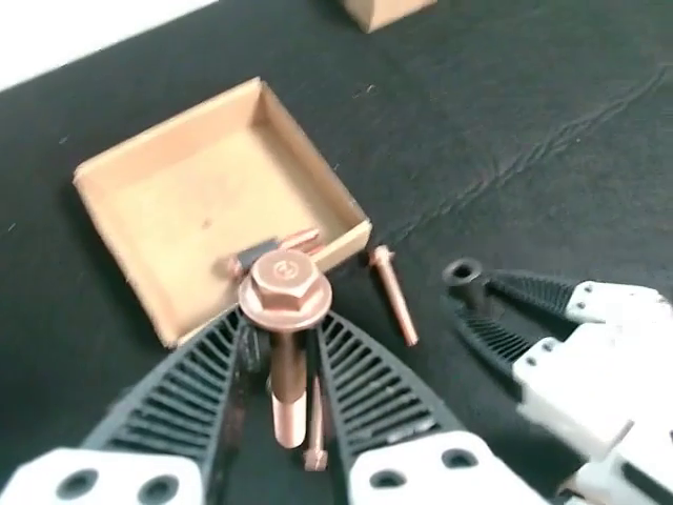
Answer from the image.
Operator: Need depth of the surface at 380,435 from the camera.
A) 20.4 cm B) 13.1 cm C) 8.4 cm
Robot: C
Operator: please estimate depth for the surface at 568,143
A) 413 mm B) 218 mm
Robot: A
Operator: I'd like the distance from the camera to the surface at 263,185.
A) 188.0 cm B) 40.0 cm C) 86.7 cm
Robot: B
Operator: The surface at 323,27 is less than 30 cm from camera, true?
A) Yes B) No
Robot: B
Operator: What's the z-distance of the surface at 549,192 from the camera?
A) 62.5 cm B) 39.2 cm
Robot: B
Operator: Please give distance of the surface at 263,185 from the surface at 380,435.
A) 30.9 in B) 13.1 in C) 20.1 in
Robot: B
